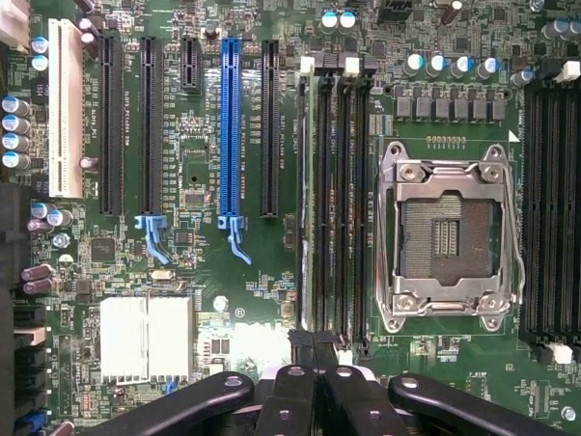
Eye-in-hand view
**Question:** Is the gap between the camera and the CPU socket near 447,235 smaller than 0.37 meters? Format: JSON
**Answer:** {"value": true}

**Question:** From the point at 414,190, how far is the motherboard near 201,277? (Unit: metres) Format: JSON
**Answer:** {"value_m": 0.12}

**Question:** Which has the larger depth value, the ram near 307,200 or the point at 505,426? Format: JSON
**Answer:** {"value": "ram near 307,200"}

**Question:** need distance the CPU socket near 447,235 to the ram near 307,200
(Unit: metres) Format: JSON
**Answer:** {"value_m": 0.08}

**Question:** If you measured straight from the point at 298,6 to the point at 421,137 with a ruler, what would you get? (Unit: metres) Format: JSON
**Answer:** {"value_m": 0.10}

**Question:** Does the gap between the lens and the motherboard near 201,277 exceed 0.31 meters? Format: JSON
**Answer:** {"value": false}

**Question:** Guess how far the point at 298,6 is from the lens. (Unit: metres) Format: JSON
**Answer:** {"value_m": 0.20}

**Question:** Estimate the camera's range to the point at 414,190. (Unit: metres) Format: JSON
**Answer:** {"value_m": 0.20}

